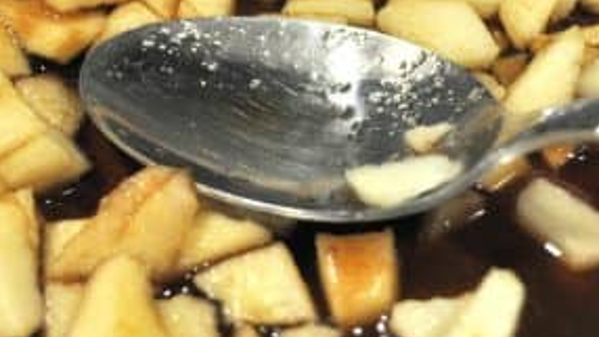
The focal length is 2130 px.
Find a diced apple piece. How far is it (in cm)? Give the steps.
Location: (132, 225)
Endpoints: (49, 277), (193, 187)
Span in pixels = sqrt((193 - 49)^2 + (277 - 187)^2) = 170 px
Actual span ≈ 2.5 cm
Depth = focal length * actual span / span in pixels = 2130 * 2.5 / 170 = 31.3 cm
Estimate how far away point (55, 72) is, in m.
0.344
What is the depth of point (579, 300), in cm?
31.2
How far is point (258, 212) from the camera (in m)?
0.316
